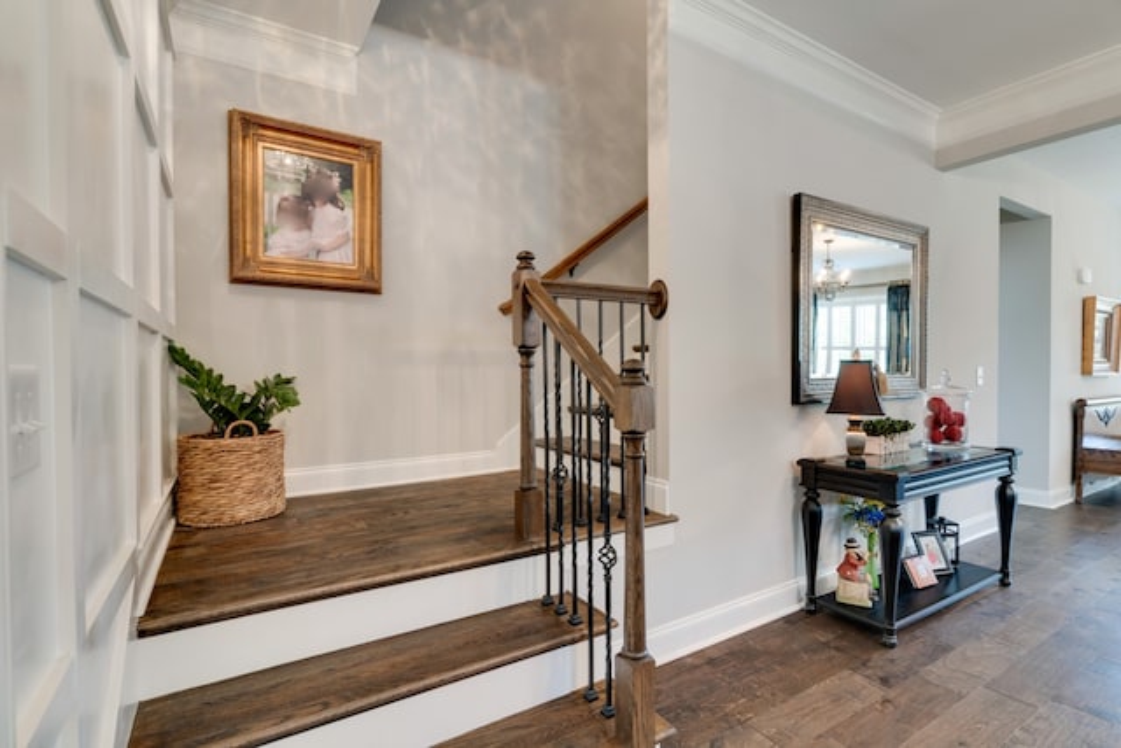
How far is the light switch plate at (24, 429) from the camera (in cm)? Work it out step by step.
Edge pixels: (24, 365), (24, 475)
Physical span: about 13.3 cm
Apparent span = 475 - 365 = 110 px
Focal length: about 560 px
Distance from the camera = focal length * physical span / apparent span = 560 * 13.3 / 110 = 67.7 cm
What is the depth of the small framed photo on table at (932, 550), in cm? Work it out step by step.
Edge pixels: (925, 530), (940, 575)
Physical span: about 25.5 cm
Apparent span = sqrt((940 - 925)^2 + (575 - 530)^2) = 47 px
Distance from the camera = focal length * physical span / apparent span = 560 * 25.5 / 47 = 303.8 cm
